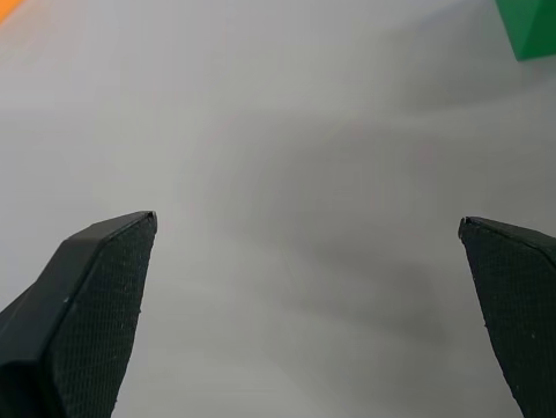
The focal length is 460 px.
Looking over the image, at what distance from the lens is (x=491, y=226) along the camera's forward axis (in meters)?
0.091

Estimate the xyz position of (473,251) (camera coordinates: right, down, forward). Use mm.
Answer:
(42, 9, 98)

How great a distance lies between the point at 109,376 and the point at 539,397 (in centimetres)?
6.9

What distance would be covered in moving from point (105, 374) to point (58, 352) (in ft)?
0.051

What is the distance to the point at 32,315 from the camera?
0.201 feet

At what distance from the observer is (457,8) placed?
0.499 feet

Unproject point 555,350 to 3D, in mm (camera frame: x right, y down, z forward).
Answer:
(42, 21, 69)

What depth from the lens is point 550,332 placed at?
0.070m

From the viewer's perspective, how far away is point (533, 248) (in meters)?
0.076

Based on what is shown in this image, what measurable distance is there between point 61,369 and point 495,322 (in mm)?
75

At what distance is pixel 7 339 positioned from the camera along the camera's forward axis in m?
0.058

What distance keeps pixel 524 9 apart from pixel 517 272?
0.090 metres

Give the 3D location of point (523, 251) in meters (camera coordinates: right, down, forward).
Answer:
(0.043, 0.007, 0.079)

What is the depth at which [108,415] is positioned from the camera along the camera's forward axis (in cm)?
7.4

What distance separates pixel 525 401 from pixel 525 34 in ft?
0.346

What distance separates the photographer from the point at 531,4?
0.126m

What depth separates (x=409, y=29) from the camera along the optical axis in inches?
6.05
